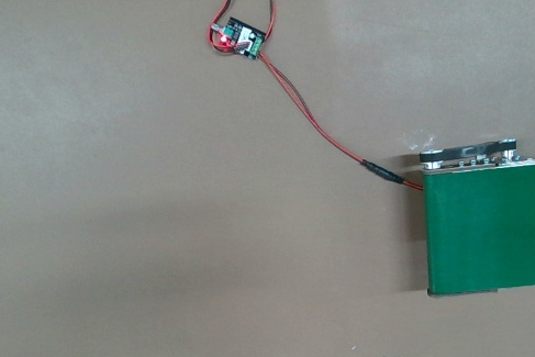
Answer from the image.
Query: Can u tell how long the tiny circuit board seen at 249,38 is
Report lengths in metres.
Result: 0.050 m
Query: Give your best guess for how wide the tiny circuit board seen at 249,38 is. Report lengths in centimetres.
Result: 3.6 cm
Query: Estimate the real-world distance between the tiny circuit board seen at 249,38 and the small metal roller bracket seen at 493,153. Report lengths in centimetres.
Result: 32.7 cm
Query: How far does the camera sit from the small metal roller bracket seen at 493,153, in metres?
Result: 0.508 m
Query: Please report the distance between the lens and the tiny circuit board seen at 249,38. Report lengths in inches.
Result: 20.6 in
